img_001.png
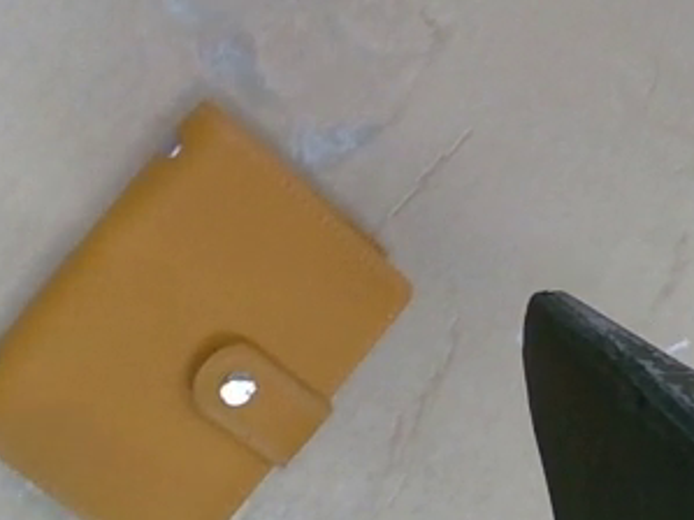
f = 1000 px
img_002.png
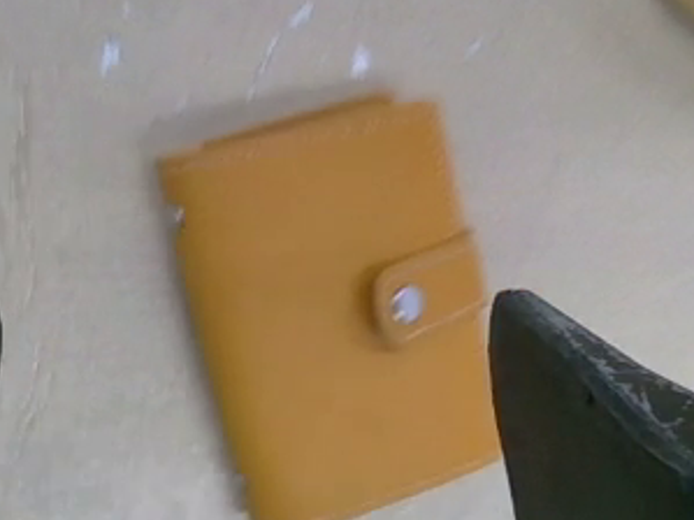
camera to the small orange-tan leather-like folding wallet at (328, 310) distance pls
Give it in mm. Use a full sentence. From the lens, the small orange-tan leather-like folding wallet at (328, 310) is about 260 mm away.
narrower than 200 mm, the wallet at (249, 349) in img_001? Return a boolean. true
